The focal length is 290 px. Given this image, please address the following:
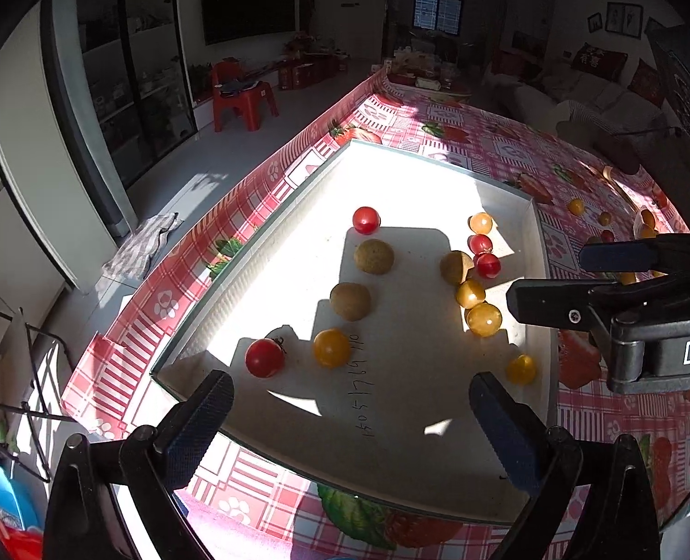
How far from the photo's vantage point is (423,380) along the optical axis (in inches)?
6.09

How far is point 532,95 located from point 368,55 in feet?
10.971

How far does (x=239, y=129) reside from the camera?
1768 mm

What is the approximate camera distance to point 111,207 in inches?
35.61

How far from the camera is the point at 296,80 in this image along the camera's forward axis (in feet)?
8.009

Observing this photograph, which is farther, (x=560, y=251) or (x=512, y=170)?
(x=512, y=170)

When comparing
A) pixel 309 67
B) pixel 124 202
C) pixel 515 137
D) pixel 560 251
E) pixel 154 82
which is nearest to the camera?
pixel 560 251

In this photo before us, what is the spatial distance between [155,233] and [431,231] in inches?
48.58

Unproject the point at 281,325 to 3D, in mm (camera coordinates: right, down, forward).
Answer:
(-40, 28, 174)

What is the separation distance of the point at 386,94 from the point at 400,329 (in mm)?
542

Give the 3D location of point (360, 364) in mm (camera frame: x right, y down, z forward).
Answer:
(9, 49, 160)

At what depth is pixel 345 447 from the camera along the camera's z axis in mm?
130

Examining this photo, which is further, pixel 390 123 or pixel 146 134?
pixel 146 134

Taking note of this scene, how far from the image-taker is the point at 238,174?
1.348 m

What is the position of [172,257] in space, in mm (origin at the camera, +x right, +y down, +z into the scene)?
(-103, -14, 149)

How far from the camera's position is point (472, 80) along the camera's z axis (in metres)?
3.148

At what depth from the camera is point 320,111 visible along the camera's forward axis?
2.007 meters

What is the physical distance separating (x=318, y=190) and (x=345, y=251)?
0.068 m

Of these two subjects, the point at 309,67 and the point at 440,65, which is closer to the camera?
the point at 440,65

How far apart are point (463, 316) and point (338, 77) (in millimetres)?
3835

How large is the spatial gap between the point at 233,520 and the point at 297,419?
71 mm

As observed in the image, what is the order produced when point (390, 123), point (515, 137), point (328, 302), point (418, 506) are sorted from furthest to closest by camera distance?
point (515, 137) → point (390, 123) → point (328, 302) → point (418, 506)

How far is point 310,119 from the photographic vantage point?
187.0 centimetres
